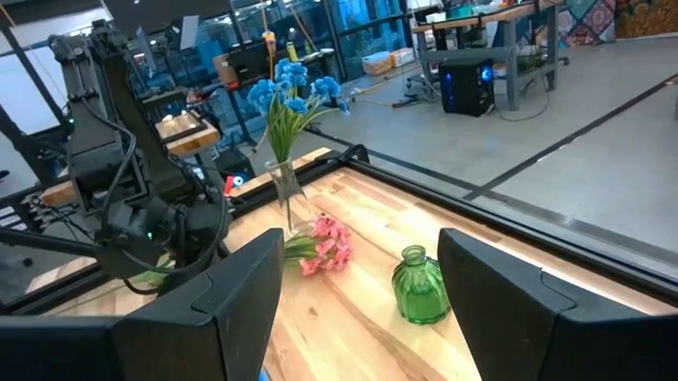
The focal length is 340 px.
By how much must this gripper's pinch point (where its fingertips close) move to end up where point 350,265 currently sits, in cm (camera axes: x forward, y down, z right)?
(39.6, 9.6, 0.8)

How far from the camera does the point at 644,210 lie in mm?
1629

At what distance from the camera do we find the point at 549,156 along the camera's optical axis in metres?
2.289

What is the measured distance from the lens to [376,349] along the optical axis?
371 mm

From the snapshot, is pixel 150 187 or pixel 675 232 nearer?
pixel 150 187

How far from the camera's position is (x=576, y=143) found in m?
2.350

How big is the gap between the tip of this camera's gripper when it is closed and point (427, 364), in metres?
0.293

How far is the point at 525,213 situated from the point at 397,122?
6.813ft

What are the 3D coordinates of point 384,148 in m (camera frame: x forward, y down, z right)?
(3.127, -0.349, 0.424)

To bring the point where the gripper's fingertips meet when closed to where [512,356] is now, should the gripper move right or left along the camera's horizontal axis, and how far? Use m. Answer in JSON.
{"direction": "right", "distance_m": 0.026}

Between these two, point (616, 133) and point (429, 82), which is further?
point (429, 82)

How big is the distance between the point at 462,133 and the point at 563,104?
0.929 metres

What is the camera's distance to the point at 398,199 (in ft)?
2.075

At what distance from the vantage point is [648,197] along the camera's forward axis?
1703mm

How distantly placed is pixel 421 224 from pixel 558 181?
6.153ft

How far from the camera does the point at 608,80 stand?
10.378 feet

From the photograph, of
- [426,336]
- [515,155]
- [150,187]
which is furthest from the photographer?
[515,155]

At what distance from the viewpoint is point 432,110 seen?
372.3 centimetres

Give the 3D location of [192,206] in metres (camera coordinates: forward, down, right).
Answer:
(0.520, 0.030, -0.220)

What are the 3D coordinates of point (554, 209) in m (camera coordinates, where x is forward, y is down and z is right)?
(1.803, 0.116, 1.148)

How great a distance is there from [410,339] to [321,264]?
17.4 centimetres

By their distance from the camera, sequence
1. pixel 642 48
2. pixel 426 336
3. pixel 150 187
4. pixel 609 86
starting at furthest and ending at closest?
1. pixel 642 48
2. pixel 609 86
3. pixel 150 187
4. pixel 426 336

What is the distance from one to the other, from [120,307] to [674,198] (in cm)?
227.4

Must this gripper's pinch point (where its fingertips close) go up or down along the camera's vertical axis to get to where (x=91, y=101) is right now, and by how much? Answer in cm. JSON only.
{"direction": "up", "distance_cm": 12.4}

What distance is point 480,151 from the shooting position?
259.2 centimetres

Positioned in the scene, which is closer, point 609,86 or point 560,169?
point 560,169

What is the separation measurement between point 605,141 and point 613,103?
0.746 metres
